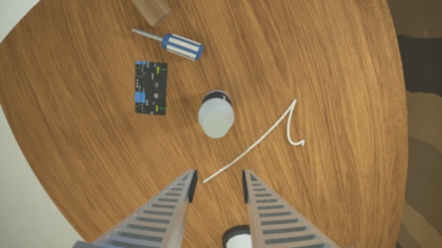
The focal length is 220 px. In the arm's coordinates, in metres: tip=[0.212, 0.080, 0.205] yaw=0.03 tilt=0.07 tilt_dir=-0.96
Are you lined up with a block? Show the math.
Block: at (151, 4)
Where the gripper would land: (219, 123)
Offset right in the picture ≈ -0.098 m
Offset up in the picture ≈ 0.153 m
Picture right, in the arm's axes = (cos(yaw), sin(yaw)) = (cos(0.03), sin(0.03)) = (1.000, 0.030)
Picture up, in the arm's axes = (-sin(yaw), cos(yaw)) = (-0.030, 1.000)
Move = offset right · picture right + offset up · picture up = -0.098 · (1.000, 0.030) + 0.153 · (-0.030, 1.000) = (-0.103, 0.150) m
Goal = tip + move = (0.212, 0.080) + (-0.103, 0.150) = (0.109, 0.230) m
Distance to move = √((-0.103)² + 0.150²) = 0.182 m
Lined up (within 0.02 m)? 0.182 ≥ 0.02, so no
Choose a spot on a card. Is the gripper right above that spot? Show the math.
Card: at (151, 87)
Where the gripper would land: (219, 123)
Offset right in the picture ≈ -0.109 m
Offset up in the picture ≈ 0.025 m
Picture right, in the arm's axes = (cos(yaw), sin(yaw)) = (cos(0.03), sin(0.03)) = (1.000, 0.030)
Picture up, in the arm's axes = (-sin(yaw), cos(yaw)) = (-0.030, 1.000)
Move = offset right · picture right + offset up · picture up = -0.109 · (1.000, 0.030) + 0.025 · (-0.030, 1.000) = (-0.110, 0.022) m
Goal = tip + move = (0.212, 0.080) + (-0.110, 0.022) = (0.102, 0.102) m
Distance to move = √((-0.110)² + 0.022²) = 0.112 m
Lined up (within 0.02 m)? 0.112 ≥ 0.02, so no
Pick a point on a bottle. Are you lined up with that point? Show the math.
Bottle: at (215, 114)
Where the gripper would land: (219, 123)
Offset right in the picture ≈ -0.004 m
Offset up in the picture ≈ 0.010 m
Picture right, in the arm's axes = (cos(yaw), sin(yaw)) = (cos(0.03), sin(0.03)) = (1.000, 0.030)
Picture up, in the arm's axes = (-sin(yaw), cos(yaw)) = (-0.030, 1.000)
Move = offset right · picture right + offset up · picture up = -0.004 · (1.000, 0.030) + 0.010 · (-0.030, 1.000) = (-0.004, 0.010) m
Goal = tip + move = (0.212, 0.080) + (-0.004, 0.010) = (0.208, 0.090) m
Distance to move = √((-0.004)² + 0.010²) = 0.011 m
Lined up (within 0.02 m)? 0.011 < 0.02, so yes
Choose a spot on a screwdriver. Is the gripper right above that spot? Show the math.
Screwdriver: at (176, 44)
Where the gripper would land: (219, 123)
Offset right in the picture ≈ -0.061 m
Offset up in the picture ≈ 0.091 m
Picture right, in the arm's axes = (cos(yaw), sin(yaw)) = (cos(0.03), sin(0.03)) = (1.000, 0.030)
Picture up, in the arm's axes = (-sin(yaw), cos(yaw)) = (-0.030, 1.000)
Move = offset right · picture right + offset up · picture up = -0.061 · (1.000, 0.030) + 0.091 · (-0.030, 1.000) = (-0.064, 0.089) m
Goal = tip + move = (0.212, 0.080) + (-0.064, 0.089) = (0.148, 0.169) m
Distance to move = √((-0.064)² + 0.089²) = 0.110 m
Lined up (within 0.02 m)? 0.110 ≥ 0.02, so no
